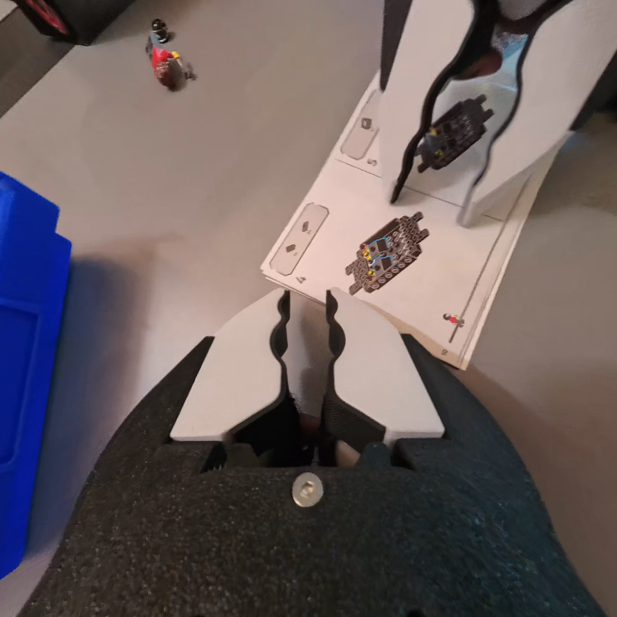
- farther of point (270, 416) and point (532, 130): point (532, 130)
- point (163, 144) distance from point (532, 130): 242 mm
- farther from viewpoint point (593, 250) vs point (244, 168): point (244, 168)
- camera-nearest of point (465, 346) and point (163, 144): point (465, 346)
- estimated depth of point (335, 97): 199 mm
